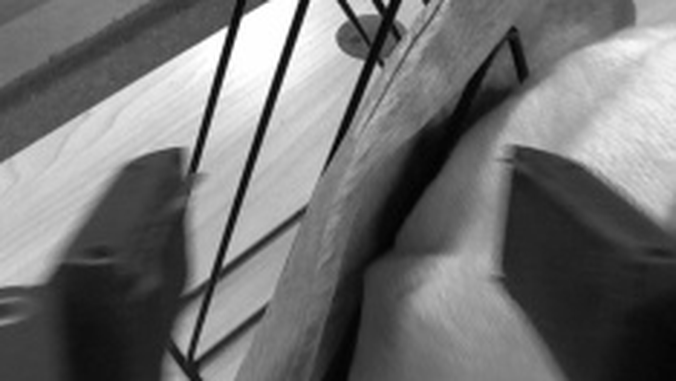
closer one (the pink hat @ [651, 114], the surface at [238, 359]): The pink hat @ [651, 114]
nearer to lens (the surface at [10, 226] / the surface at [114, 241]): The surface at [114, 241]
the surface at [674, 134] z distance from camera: 123 mm
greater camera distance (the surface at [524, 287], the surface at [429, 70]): The surface at [429, 70]
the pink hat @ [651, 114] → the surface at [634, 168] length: 11 mm
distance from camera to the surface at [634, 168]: 125 mm
